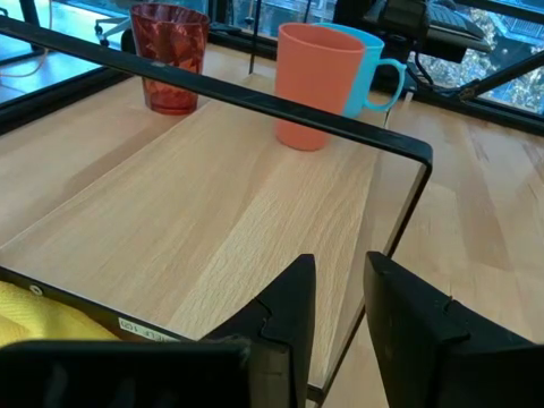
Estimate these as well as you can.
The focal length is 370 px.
What is the distance between the camera and the yellow cloth? Measure in mm. Write "N/A" for anything that's not in the picture.
Answer:
211 millimeters
The opaque orange cup and the spot at (x=175, y=283): which one is nearer to the camera? Write "N/A" for anything that's not in the picture.
Answer:
the spot at (x=175, y=283)
